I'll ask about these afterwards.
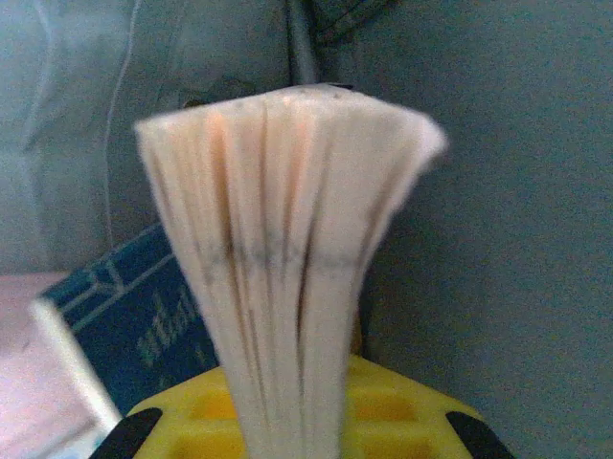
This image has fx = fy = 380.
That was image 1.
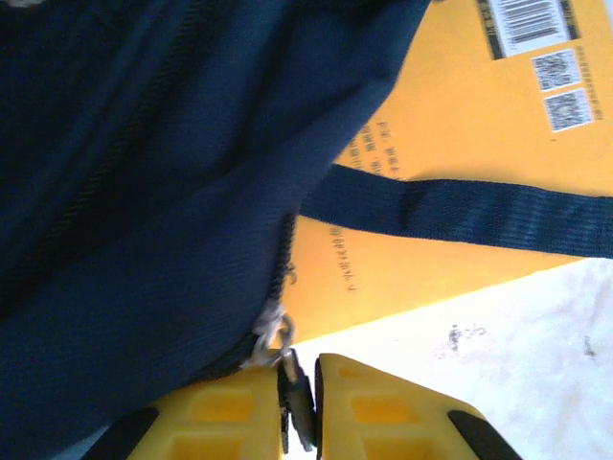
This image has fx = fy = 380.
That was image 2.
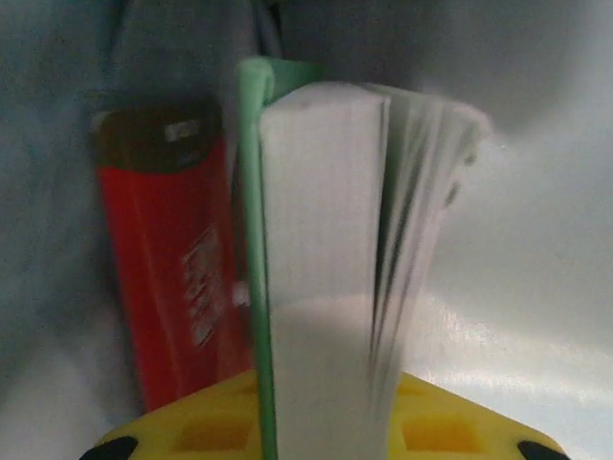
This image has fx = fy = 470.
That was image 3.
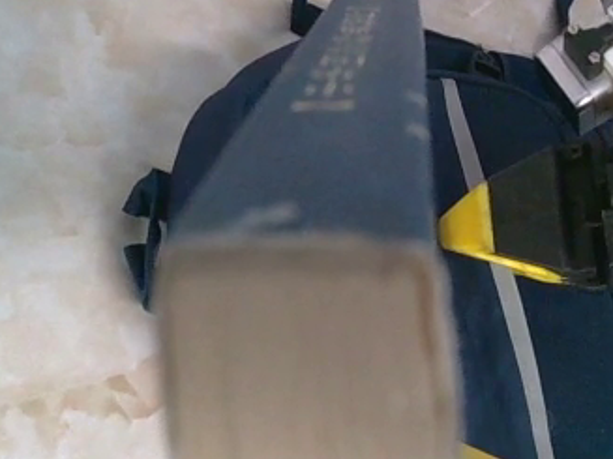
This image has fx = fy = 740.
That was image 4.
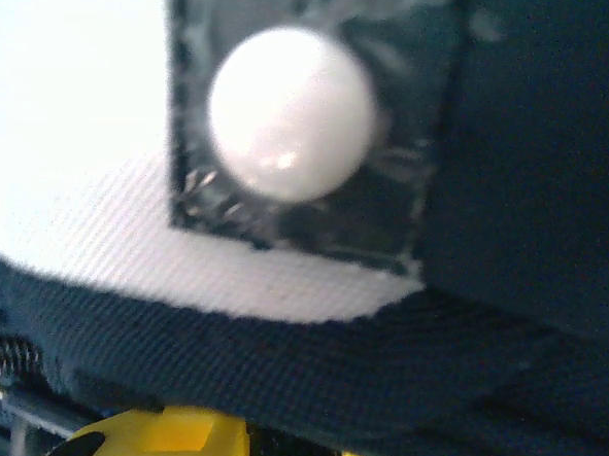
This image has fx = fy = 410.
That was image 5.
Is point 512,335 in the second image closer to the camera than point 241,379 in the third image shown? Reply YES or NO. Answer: NO.
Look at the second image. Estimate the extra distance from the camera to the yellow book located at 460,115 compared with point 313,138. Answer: 0.023 metres.
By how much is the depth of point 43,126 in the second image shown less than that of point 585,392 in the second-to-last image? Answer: 0.243 metres.
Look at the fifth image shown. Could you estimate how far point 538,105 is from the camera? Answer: 0.048 metres.
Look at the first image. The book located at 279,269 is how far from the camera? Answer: 0.053 metres.
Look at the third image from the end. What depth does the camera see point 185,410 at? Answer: 0.073 metres.
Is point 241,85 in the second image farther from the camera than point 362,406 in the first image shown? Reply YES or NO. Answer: YES.
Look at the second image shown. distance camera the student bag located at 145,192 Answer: 0.130 metres.
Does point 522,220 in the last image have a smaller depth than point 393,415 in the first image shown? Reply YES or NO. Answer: YES.
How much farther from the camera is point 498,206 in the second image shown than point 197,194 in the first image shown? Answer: 0.097 metres.
